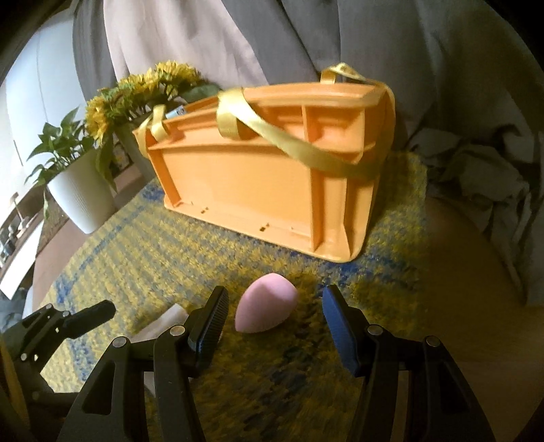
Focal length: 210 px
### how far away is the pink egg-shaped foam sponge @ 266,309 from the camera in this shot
14.1 cm.

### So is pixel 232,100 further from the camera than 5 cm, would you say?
yes

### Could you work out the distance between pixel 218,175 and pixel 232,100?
roughly 10.0 cm

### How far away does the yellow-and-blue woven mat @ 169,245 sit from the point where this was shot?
About 24.3 cm.

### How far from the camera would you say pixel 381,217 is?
Estimated at 22.3 cm.

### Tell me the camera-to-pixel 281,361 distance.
Estimated at 13.2 cm.

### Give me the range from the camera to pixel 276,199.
Approximately 18.7 cm.

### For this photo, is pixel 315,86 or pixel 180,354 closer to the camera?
I'd say pixel 180,354.

